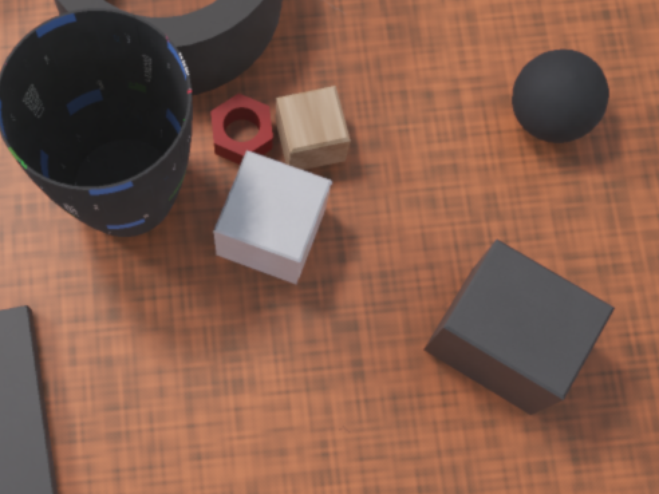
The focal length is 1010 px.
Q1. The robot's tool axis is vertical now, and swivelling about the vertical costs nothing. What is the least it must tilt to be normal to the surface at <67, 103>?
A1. 82°.

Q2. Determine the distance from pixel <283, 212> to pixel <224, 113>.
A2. 63 mm.

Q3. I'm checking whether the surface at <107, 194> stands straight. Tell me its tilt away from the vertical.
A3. 1°.

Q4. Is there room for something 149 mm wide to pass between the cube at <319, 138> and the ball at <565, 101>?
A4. No.

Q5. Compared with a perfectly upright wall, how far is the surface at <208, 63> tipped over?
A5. 0°.

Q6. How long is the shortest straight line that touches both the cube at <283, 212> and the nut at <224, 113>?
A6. 6 mm.

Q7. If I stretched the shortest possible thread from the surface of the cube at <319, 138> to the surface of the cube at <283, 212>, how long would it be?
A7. 9 mm.

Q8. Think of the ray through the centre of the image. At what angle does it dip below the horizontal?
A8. 73°.

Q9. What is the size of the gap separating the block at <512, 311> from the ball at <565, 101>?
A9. 61 mm.

